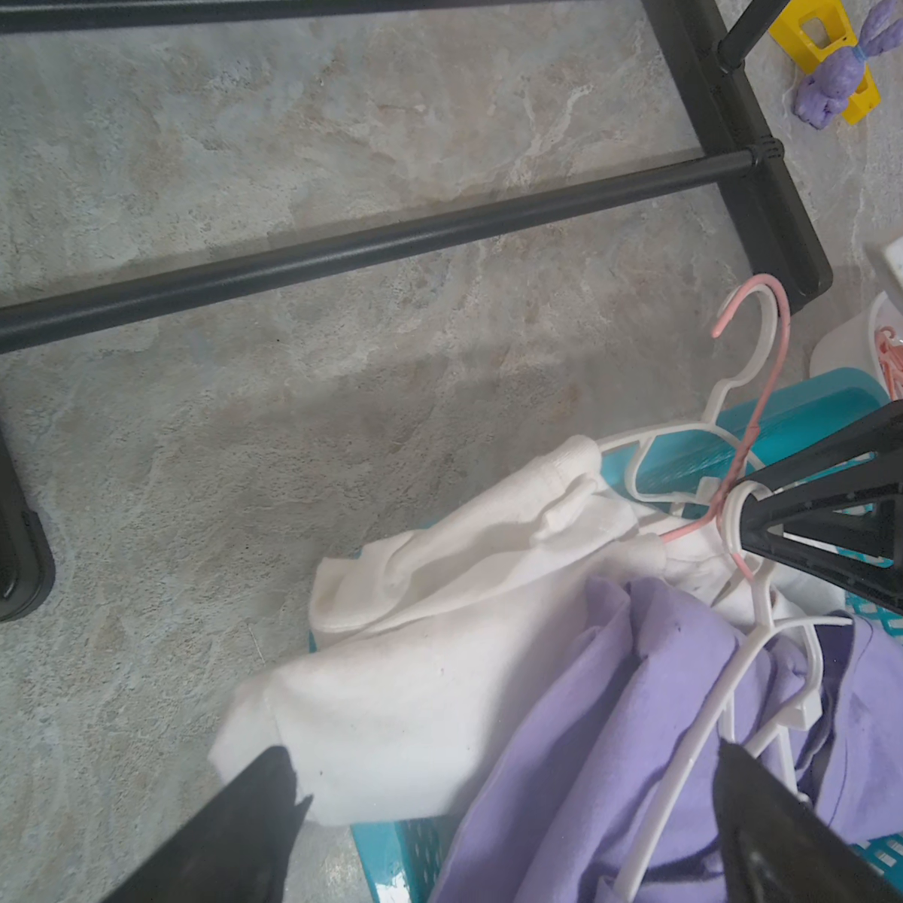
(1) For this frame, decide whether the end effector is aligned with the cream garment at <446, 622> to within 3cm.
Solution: No
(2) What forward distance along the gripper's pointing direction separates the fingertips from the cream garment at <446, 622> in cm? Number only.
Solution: 7.2
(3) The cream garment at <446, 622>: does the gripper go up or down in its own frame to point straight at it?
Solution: down
